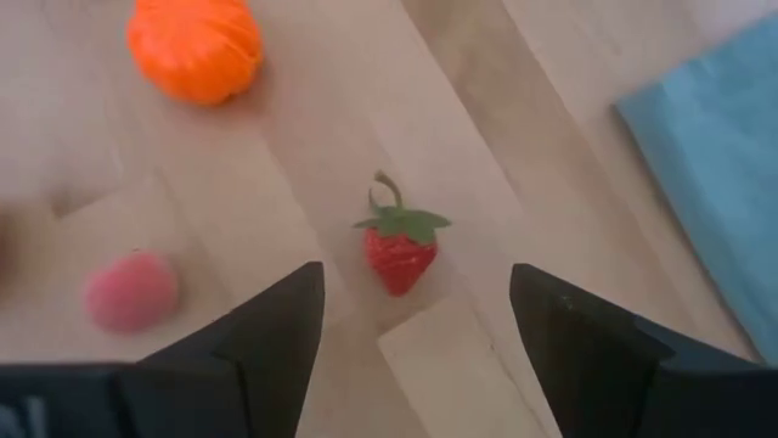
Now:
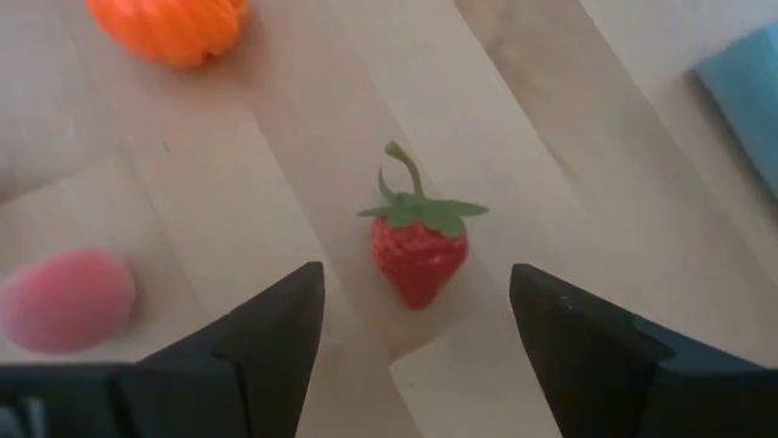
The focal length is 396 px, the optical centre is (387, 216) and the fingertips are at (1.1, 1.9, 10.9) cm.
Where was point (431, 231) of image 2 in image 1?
[410, 240]
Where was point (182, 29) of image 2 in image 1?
[211, 80]
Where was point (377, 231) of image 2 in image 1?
[369, 238]
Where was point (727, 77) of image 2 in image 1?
[636, 113]
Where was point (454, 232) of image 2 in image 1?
[426, 242]
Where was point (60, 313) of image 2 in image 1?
[127, 305]
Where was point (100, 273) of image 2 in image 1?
[151, 273]
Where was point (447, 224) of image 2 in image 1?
[422, 234]
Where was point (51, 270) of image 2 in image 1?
[119, 272]
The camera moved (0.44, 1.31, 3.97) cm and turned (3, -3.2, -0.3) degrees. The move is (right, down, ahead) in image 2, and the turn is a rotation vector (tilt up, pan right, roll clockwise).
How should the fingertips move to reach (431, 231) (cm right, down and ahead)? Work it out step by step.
Match in image 1: (410, 240)
Lens distortion: small
Corrected for the turn = (410, 240) rotated by (-3, 3.2, 0.3) degrees = (432, 261)
Shift in y = 261 - 231 = 30 px
Pixels from centre = 261 - 216 = 45 px
Depth = (focal length * move down - pixels from centre * move ahead) / shift = (396 * 1.31 - 45 * 3.97) / 30 = (518.76 - 178.65) / 30 = 340.11 / 30 = 11.3 cm
Right of the camera = (x - centre x) * depth / focal length = (431 - 387) * 11.3 / 396 = 1.3 cm
Down from the camera = (y - centre y) * depth / focal length = (231 - 216) * 11.3 / 396 = 0.4 cm
Offset = (right, down, depth) - fingertips = (1.3, 0.4, 11.3) - (1.1, 1.9, 10.9) = (0.2, -1.5, 0.4) cm
Is that point where the fingertips would close? maybe
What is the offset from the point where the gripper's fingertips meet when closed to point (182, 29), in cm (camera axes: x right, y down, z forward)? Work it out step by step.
Match in image 1: (211, 80)
Lens distortion: small
Corrected for the turn = (211, 80) rotated by (-3, 3.2, 0.3) degrees = (240, 105)
Shift in y = 105 - 29 = 76 px
Pixels from centre = 105 - 216 = -111 px
Depth = (focal length * move down - pixels from centre * move ahead) / shift = (396 * 1.31 - (-111) * 3.97) / 76 = (518.76 - (-440.67)) / 76 = 959.43 / 76 = 12.6 cm
Right of the camera = (x - centre x) * depth / focal length = (182 - 387) * 12.6 / 396 = -6.5 cm
Down from the camera = (y - centre y) * depth / focal length = (29 - 216) * 12.6 / 396 = -5.9 cm
Offset = (right, down, depth) - fingertips = (-6.5, -5.9, 12.6) - (1.1, 1.9, 10.9) = (-7.6, -7.8, 1.7) cm
Is that point where the fingertips would close? no
